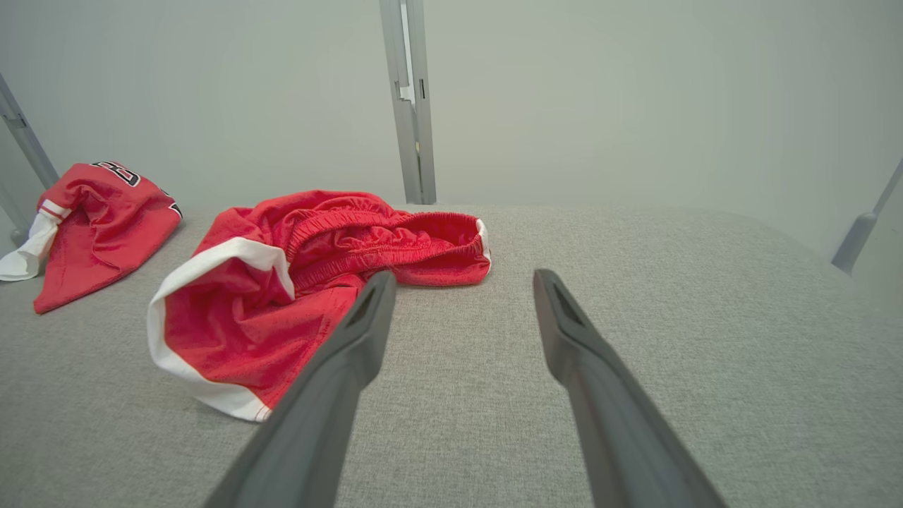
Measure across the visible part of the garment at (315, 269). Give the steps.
Actual size ≈ 20.7 cm
Endpoints: (162, 367), (405, 212)
Apparent size = √((405 - 162)² + (367 - 212)²) = 288 px
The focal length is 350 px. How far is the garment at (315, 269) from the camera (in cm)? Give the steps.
Depth = focal length × actual size / apparent size = 350 × 20.7 / 288 = 25.2 cm
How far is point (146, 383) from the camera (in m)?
0.238
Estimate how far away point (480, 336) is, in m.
0.259
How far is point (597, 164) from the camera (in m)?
0.725
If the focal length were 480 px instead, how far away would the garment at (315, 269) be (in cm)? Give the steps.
Depth = focal length × actual size / apparent size = 480 × 20.7 / 288 = 34.5 cm
